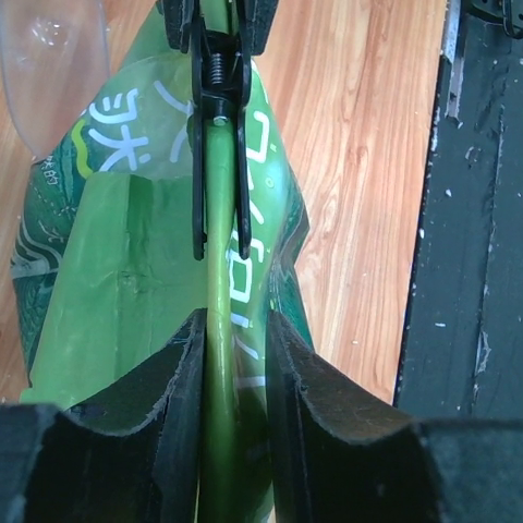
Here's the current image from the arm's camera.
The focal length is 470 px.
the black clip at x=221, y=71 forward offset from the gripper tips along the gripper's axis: 2 in
